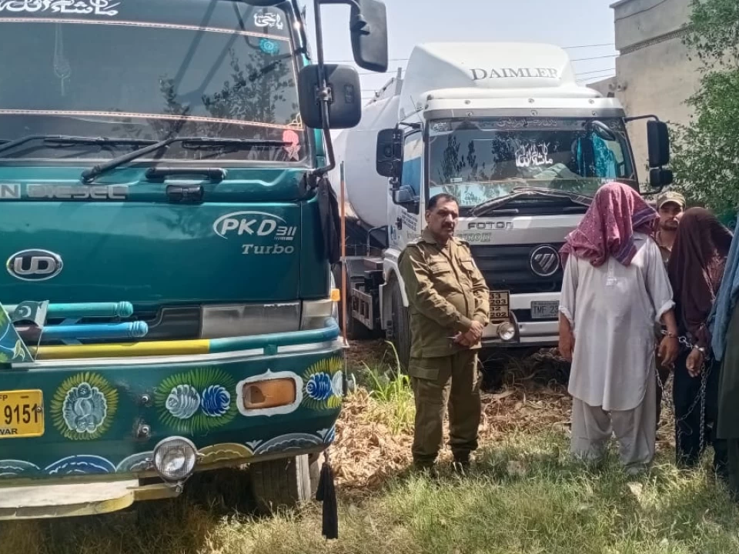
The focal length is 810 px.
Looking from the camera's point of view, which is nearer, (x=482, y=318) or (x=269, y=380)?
(x=269, y=380)

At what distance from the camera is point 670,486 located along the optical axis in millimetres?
4302

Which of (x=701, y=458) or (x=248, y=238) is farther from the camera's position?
(x=701, y=458)

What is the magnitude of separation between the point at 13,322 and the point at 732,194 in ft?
26.3

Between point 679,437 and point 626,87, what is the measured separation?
56.7ft

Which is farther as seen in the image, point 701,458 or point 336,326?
point 701,458

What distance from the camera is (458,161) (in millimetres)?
6835

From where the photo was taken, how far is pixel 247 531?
3955 millimetres

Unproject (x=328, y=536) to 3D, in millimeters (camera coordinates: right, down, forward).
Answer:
(-178, 1127, 3533)

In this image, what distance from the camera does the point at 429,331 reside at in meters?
4.64

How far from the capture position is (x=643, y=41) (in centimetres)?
1969

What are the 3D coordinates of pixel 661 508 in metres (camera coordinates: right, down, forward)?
(1.46, 1.16, 4.04)

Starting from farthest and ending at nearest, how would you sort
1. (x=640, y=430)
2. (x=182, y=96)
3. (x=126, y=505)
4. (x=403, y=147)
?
(x=403, y=147)
(x=640, y=430)
(x=182, y=96)
(x=126, y=505)

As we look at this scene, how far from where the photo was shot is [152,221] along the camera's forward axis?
339 centimetres

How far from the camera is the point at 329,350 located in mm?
3586

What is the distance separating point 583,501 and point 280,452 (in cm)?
158

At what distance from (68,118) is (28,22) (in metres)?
0.52

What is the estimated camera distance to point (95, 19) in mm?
3696

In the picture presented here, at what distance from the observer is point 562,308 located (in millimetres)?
4772

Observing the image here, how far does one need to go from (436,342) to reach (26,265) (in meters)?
2.24

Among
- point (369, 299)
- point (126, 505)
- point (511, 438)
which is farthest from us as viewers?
point (369, 299)

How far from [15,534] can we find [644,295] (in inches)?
134

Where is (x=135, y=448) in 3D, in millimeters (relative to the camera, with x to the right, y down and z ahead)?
(-939, 689, 3292)
